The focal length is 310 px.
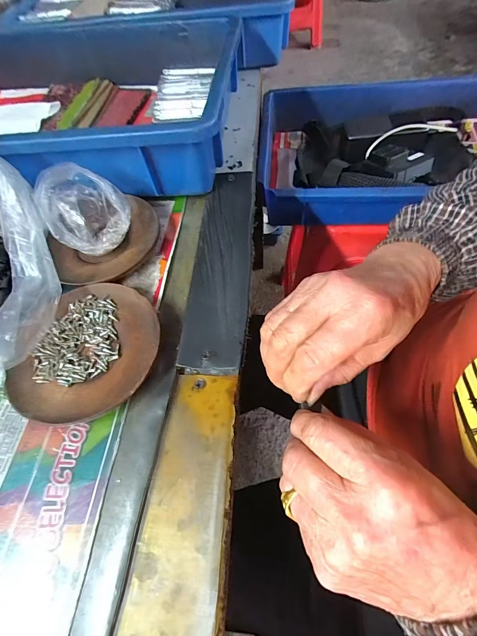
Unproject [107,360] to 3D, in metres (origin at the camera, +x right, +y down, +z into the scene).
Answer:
(-0.100, 0.033, 0.238)

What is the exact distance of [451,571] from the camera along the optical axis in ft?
0.431

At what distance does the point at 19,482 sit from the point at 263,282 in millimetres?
933

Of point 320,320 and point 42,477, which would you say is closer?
point 320,320

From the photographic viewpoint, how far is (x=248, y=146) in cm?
38.6

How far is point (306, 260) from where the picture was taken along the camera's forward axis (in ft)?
2.047

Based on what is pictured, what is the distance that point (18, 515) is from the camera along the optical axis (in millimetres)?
197

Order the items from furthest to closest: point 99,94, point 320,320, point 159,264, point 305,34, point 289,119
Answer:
1. point 305,34
2. point 289,119
3. point 99,94
4. point 159,264
5. point 320,320

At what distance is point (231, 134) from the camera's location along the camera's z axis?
40.3 cm

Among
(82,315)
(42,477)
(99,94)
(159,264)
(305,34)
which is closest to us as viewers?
(42,477)

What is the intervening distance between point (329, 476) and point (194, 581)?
0.328 feet

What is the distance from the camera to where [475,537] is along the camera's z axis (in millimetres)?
139

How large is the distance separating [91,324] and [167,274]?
0.078 m

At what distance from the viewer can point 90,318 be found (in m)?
0.257

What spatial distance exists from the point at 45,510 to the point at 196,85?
495mm

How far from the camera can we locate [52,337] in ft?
0.820

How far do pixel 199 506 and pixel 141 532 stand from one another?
0.037 m

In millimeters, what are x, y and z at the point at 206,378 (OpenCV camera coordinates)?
(-24, 45, 233)

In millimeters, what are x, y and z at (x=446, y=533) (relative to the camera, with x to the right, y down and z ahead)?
(88, 92, 132)

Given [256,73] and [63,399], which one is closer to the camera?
[63,399]

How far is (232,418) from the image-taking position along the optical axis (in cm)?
21.9

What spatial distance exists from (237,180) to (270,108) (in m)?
0.307

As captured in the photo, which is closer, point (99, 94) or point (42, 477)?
point (42, 477)
